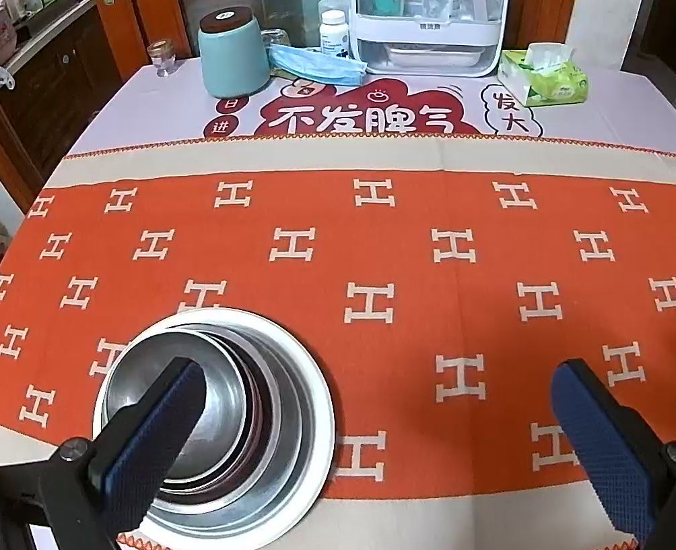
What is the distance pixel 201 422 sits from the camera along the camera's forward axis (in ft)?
0.86

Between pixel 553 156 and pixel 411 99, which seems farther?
pixel 411 99

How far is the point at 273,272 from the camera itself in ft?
1.41

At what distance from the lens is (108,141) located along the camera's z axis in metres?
0.60

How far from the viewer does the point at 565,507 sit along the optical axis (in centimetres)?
27.0

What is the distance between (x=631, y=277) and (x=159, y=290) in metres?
0.53

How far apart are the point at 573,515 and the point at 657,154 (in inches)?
22.00

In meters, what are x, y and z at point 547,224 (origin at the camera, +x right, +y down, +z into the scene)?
(0.244, -0.056, 0.438)

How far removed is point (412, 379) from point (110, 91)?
1.95m

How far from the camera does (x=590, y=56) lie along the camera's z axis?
26.07 inches

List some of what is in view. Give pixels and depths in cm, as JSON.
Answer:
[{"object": "green tissue pack", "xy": [545, 76], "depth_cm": 54.0}, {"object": "white plate", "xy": [303, 489], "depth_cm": 29.1}, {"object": "orange patterned cloth", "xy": [444, 273], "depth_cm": 41.3}, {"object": "blue face mask", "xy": [316, 65], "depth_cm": 61.8}, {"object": "teal canister", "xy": [233, 52], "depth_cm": 56.7}]

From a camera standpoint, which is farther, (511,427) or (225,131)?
(225,131)

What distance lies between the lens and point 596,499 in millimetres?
267

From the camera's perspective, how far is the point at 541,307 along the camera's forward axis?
38.0cm

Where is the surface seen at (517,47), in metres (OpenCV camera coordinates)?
(0.357, -0.457, 0.687)

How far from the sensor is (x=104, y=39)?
4.853ft

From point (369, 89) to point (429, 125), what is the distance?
0.449ft

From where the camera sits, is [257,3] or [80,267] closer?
[80,267]
